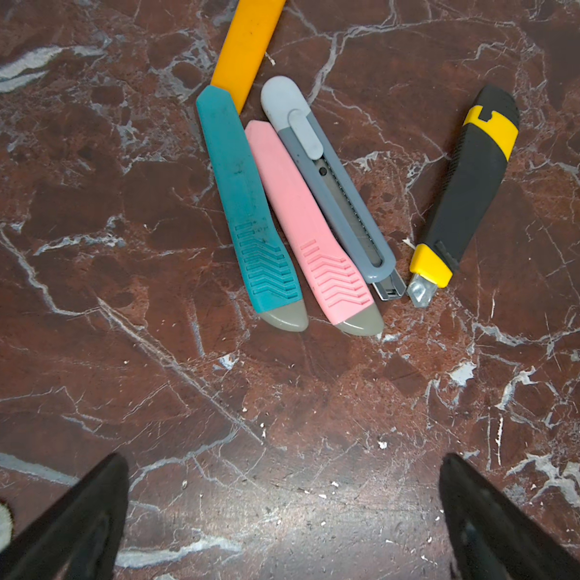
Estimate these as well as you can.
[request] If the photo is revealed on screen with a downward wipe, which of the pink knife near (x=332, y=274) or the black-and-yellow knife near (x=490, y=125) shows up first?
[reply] The black-and-yellow knife
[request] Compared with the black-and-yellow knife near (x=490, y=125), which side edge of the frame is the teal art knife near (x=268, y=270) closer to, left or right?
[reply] Left
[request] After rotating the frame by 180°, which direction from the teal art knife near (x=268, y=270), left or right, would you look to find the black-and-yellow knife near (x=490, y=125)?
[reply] Left
